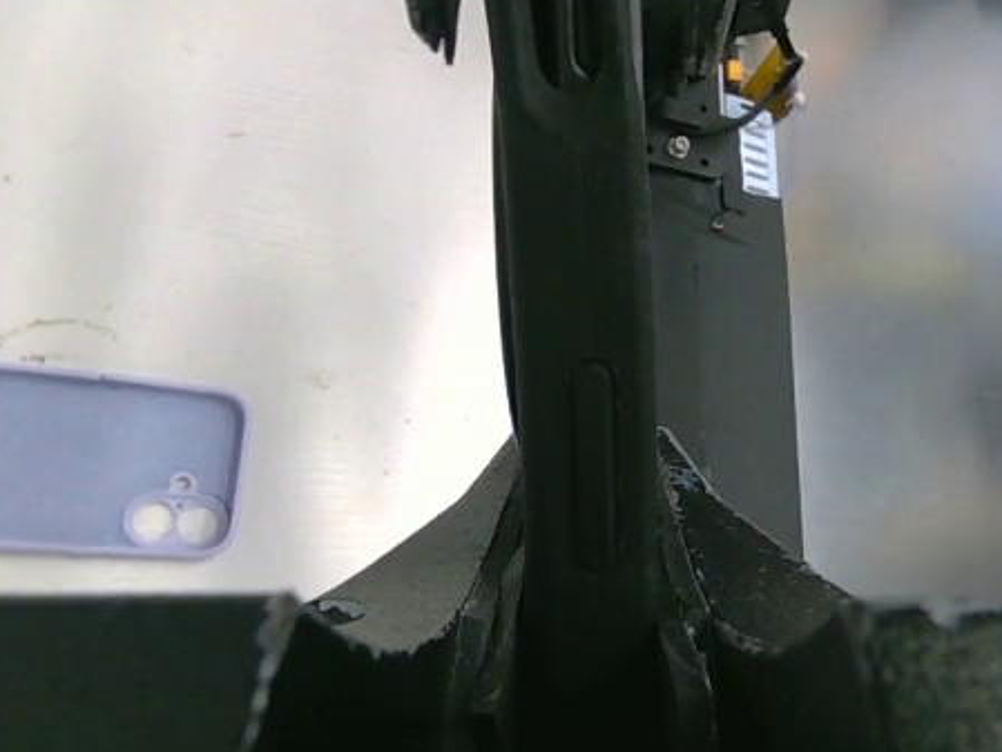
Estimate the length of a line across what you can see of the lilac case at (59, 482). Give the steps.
Physical span ≈ 7.4 cm
Edge pixels: (56, 549), (65, 373)
Span in pixels = √((65 - 56)² + (549 - 373)²) = 176 px
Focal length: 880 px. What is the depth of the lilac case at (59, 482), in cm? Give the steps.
Depth = focal length · physical span / span in pixels = 880 · 7.4 / 176 = 37.0 cm
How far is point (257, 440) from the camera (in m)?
0.398
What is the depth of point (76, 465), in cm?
36.4
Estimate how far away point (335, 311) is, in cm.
43.2
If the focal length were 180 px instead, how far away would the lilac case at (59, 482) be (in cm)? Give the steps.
Depth = focal length · physical span / span in pixels = 180 · 7.4 / 176 = 7.6 cm
